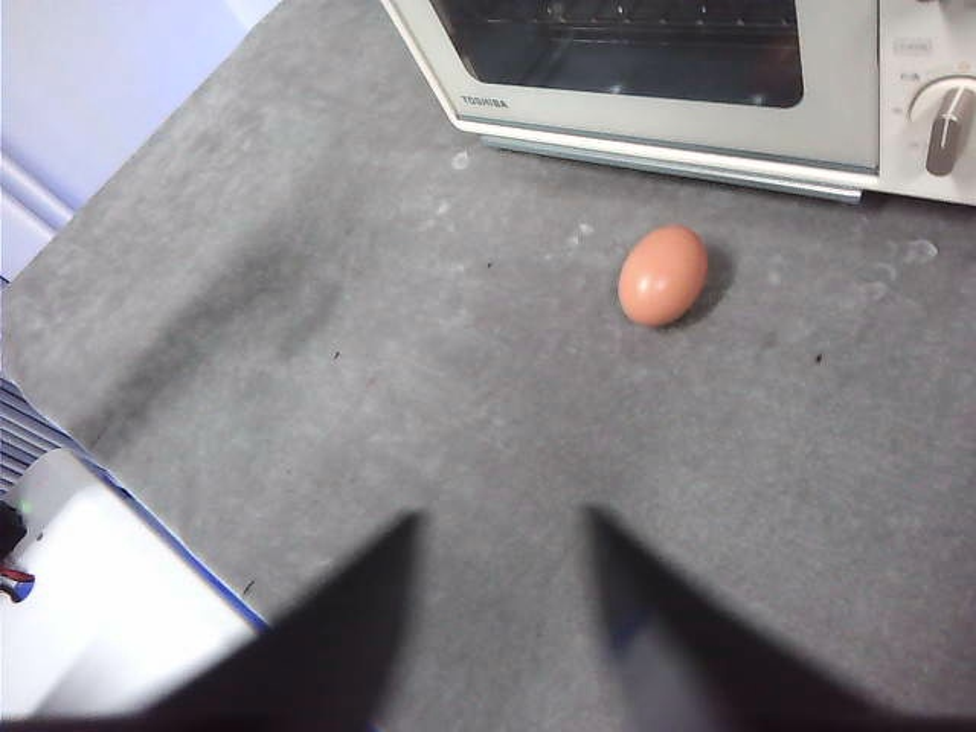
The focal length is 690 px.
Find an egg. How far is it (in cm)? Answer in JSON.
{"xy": [662, 276], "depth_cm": 35.1}
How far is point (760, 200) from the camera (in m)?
0.396
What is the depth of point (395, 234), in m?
0.515
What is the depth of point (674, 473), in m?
0.330
